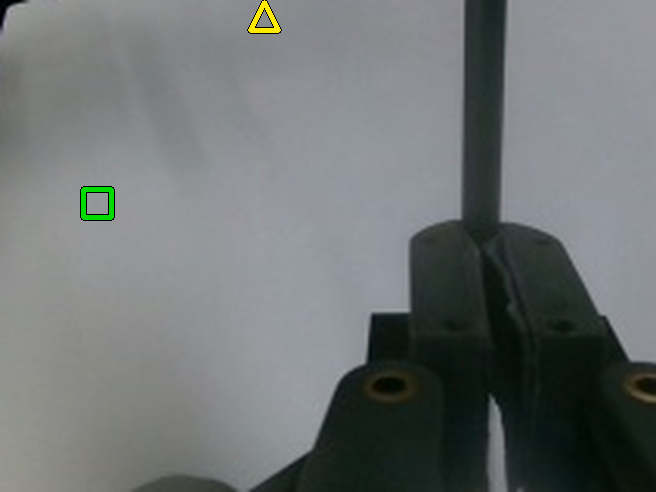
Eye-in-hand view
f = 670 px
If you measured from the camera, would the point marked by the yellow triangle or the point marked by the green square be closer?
The point marked by the green square.
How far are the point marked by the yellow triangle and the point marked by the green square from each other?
About 5.8 inches.
